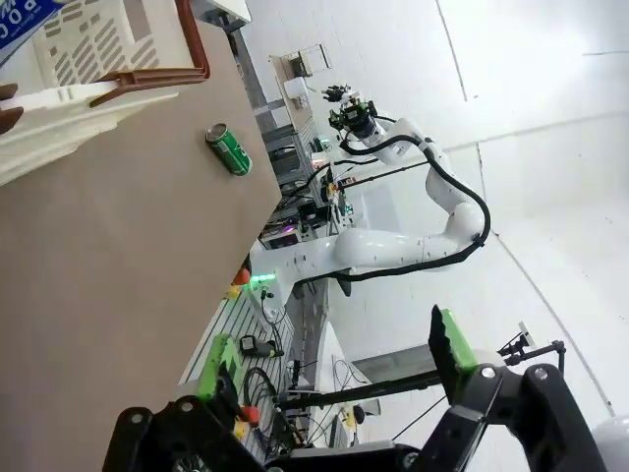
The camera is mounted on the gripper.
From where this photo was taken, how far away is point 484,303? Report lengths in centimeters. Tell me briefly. Looking through the camera, point 484,303 is about 339 cm away.
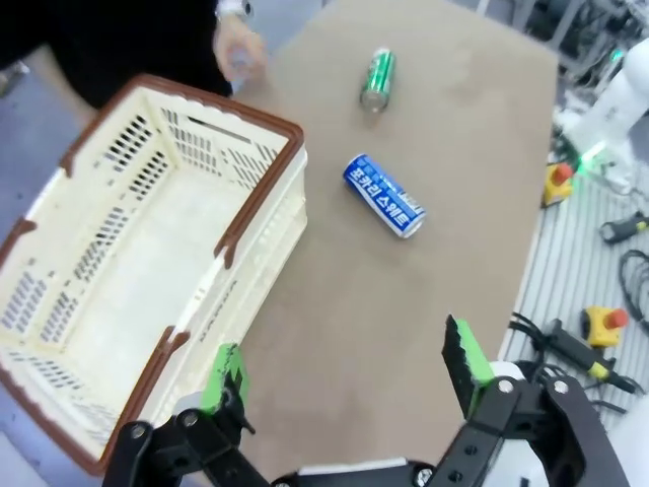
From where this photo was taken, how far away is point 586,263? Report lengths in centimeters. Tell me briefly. Looking through the camera, point 586,263 is about 67 cm away.
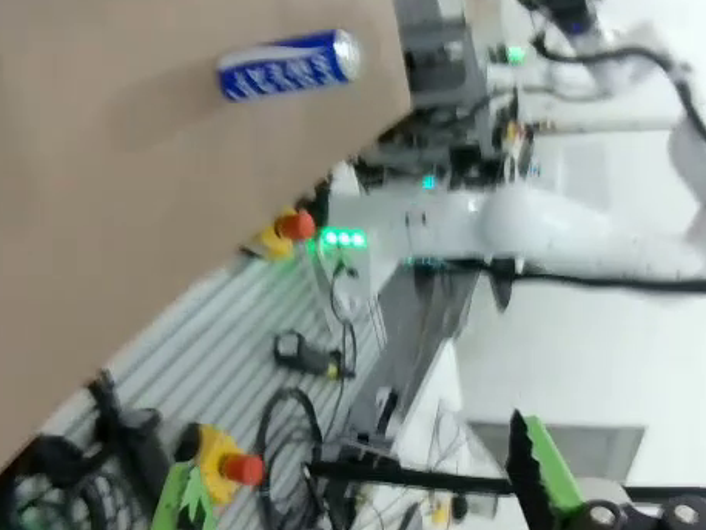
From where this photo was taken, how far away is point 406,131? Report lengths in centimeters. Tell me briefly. Looking through the camera, point 406,131 is about 284 cm away.
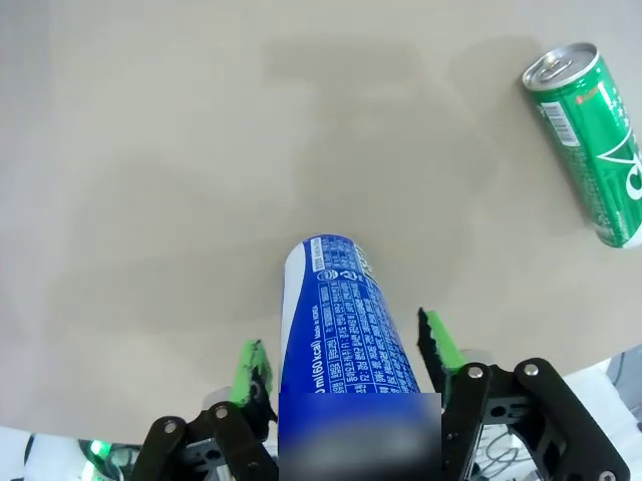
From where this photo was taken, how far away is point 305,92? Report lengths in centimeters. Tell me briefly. Looking through the camera, point 305,92 is about 17 cm away.
